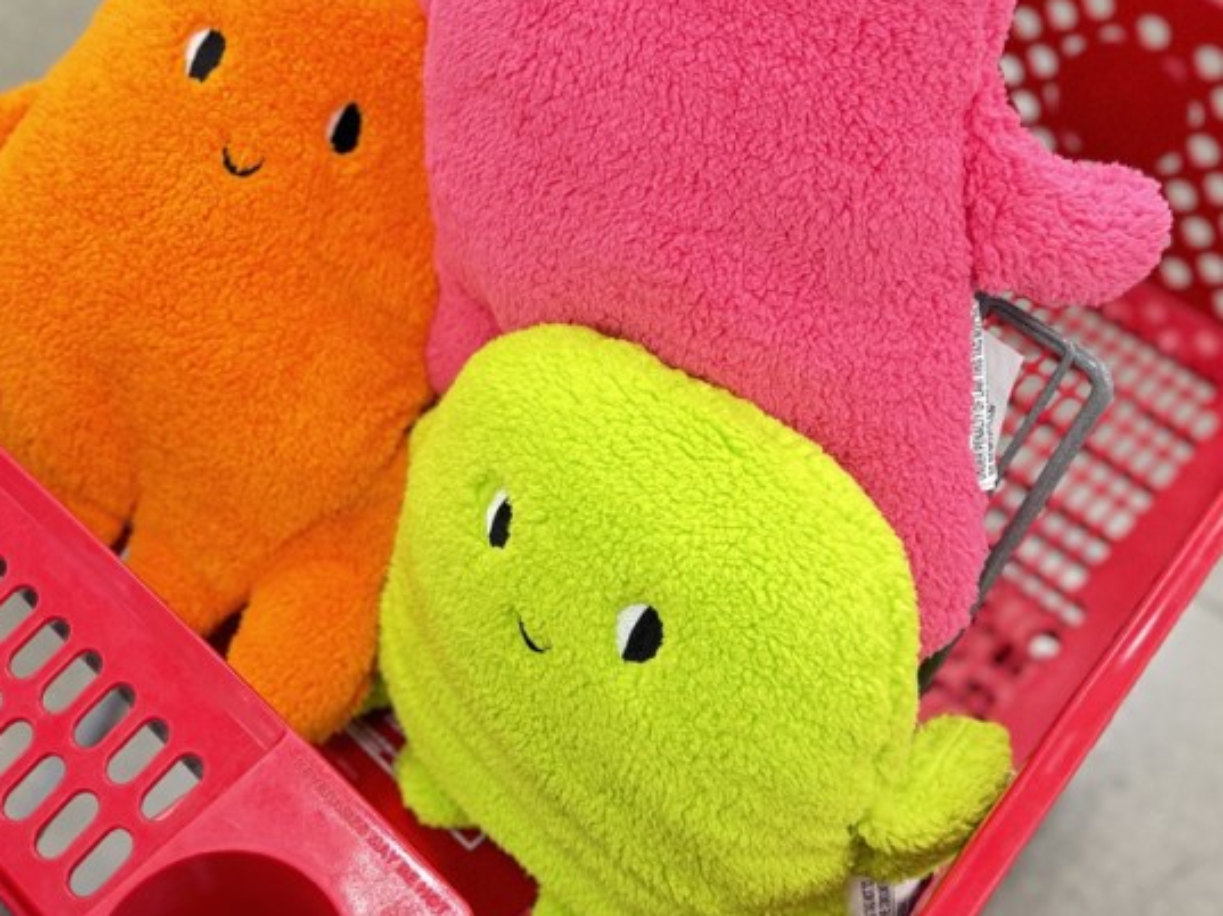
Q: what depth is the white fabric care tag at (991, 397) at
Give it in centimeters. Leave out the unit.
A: 80.1
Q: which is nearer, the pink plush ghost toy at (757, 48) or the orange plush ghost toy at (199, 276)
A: pink plush ghost toy
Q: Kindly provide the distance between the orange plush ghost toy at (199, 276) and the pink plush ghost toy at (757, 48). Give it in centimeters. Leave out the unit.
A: 27.0
